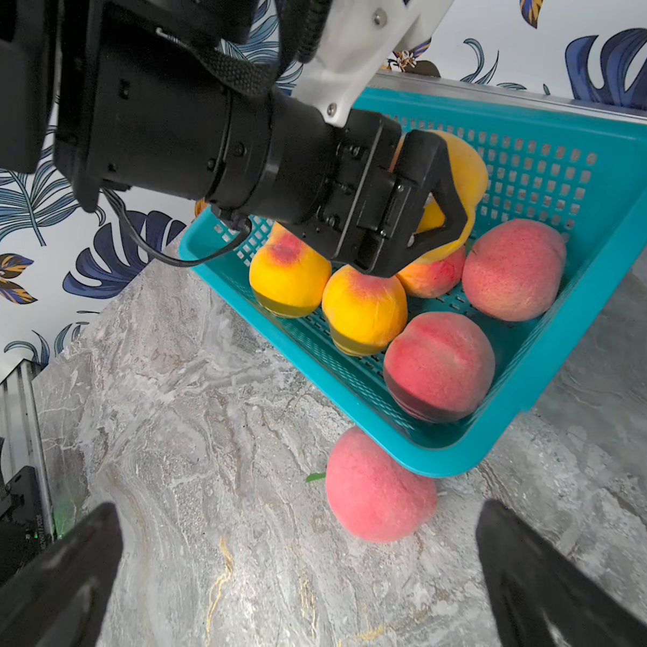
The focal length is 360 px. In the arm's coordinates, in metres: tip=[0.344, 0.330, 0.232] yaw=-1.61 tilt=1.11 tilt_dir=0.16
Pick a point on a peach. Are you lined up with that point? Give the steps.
Peach: at (518, 257)
Going straight down, the gripper lands at: (416, 563)
Offset right in the picture ≈ 0.112 m
Offset up in the picture ≈ 0.173 m
Picture right, in the arm's axes = (cos(yaw), sin(yaw)) = (cos(-1.61), sin(-1.61)) = (-0.039, -0.999)
Picture up, in the arm's axes = (-sin(yaw), cos(yaw)) = (0.999, -0.039)
Move = offset right × picture right + offset up × picture up = 0.112 × (-0.039, -0.999) + 0.173 × (0.999, -0.039) = (0.168, -0.119) m
New position = tip + move = (0.344, 0.330) + (0.168, -0.119) = (0.512, 0.211) m
Length of the move = √(0.168² + (-0.119)²) = 0.206 m
Lined up (within 0.02 m)? 0.206 ≥ 0.02, so no
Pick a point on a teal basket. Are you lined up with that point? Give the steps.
Teal basket: at (583, 173)
Going straight down, the gripper lands at: (416, 563)
Offset right in the picture ≈ 0.173 m
Offset up in the picture ≈ 0.228 m
Picture right, in the arm's axes = (cos(yaw), sin(yaw)) = (cos(-1.61), sin(-1.61)) = (-0.039, -0.999)
Picture up, in the arm's axes = (-sin(yaw), cos(yaw)) = (0.999, -0.039)
Move = offset right × picture right + offset up × picture up = 0.173 × (-0.039, -0.999) + 0.228 × (0.999, -0.039) = (0.221, -0.182) m
New position = tip + move = (0.344, 0.330) + (0.221, -0.182) = (0.565, 0.148) m
Length of the move = √(0.221² + (-0.182)²) = 0.286 m
Lined up (within 0.02 m)? 0.286 ≥ 0.02, so no
